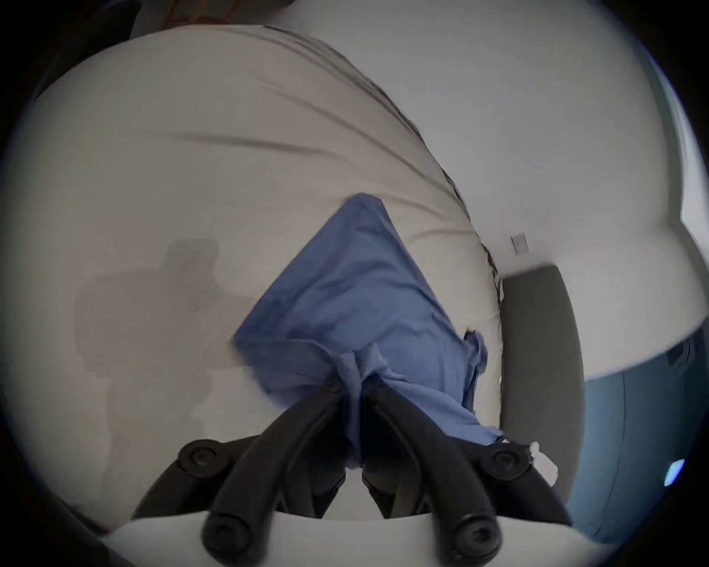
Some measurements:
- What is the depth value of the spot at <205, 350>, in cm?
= 14.8
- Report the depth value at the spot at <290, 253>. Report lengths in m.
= 0.234
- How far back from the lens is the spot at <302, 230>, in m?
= 0.254
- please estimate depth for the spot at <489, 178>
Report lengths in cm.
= 91.3
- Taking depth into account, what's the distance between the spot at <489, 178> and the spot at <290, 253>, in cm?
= 119.8
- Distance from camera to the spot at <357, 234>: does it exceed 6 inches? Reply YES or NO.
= YES
